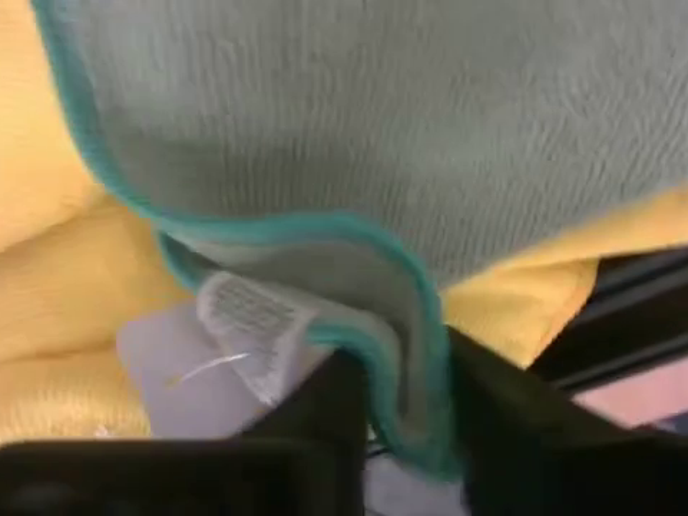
Operator: Depth check: is point (x=545, y=263) in front of point (x=122, y=144) from the camera's point of view? Yes or no?
Robot: no
Operator: How much is the distance from point (x=106, y=209) to the sage towel at (x=443, y=129)? No need to be exact.
Robot: 7 cm
Operator: Of the two, point (x=432, y=194) and point (x=338, y=447), which one is farther back?
Robot: point (x=432, y=194)
Operator: quick q: point (x=106, y=209) farther from cam than point (x=591, y=271)? Yes or no?
Robot: no
